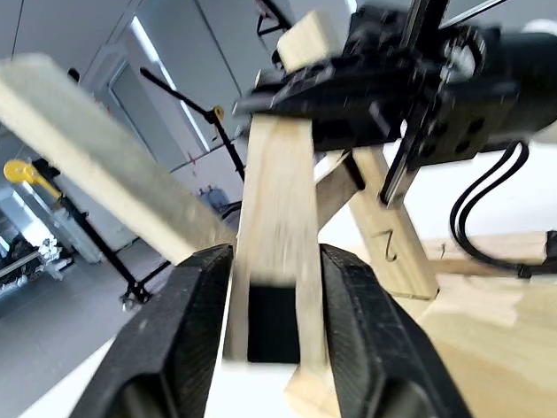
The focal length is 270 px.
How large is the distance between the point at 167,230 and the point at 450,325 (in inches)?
8.39

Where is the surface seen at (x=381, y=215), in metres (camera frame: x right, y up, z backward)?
(0.078, -0.005, -0.203)

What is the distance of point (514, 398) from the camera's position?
14.0cm

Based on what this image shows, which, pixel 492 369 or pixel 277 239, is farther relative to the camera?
pixel 492 369

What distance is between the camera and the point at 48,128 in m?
0.091

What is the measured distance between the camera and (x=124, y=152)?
0.099 m

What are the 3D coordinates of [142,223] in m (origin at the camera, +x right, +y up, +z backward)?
(-0.049, -0.005, -0.098)

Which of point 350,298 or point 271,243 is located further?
point 271,243

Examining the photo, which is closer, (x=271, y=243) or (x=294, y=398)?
(x=271, y=243)

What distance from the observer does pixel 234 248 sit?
104 mm

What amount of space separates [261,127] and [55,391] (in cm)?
45.5

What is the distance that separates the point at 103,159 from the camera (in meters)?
0.094

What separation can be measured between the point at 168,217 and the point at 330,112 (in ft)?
0.272

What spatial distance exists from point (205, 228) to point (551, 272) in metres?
0.250

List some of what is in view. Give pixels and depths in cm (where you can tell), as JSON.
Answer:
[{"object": "black cable", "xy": [464, 215]}, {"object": "pale wooden crossbar", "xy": [277, 191], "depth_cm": 10.7}, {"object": "blurred wooden leg", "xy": [102, 160], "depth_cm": 9.4}, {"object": "seat board", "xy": [502, 352], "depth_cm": 16.5}]

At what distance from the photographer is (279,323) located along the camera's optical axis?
7.9 centimetres

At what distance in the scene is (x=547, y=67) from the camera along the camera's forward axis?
119 mm

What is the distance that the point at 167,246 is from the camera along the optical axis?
0.329 feet
